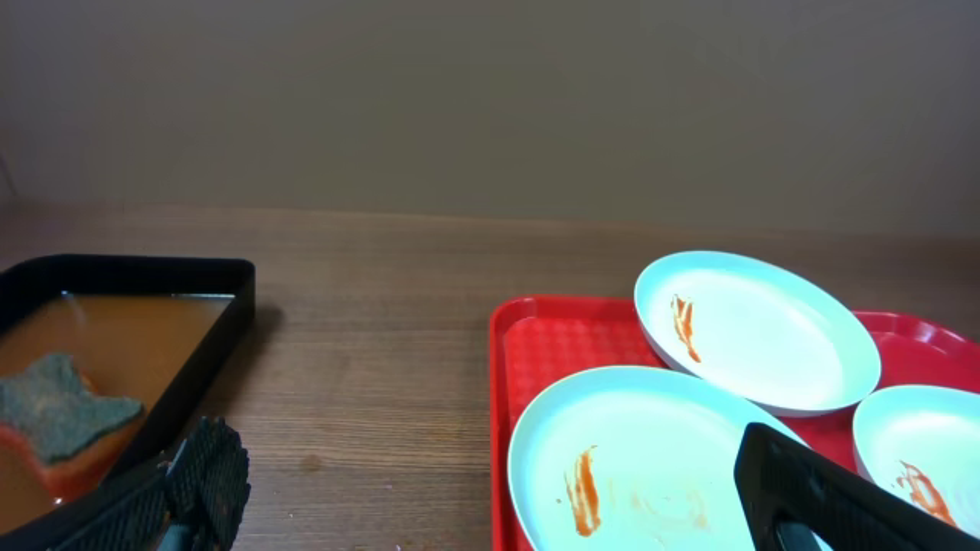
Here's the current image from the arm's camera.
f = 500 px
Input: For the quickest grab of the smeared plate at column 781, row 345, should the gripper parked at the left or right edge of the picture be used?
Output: Right
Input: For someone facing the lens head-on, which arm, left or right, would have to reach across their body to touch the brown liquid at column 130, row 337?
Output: Left
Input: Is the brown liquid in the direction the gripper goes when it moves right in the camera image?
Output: No
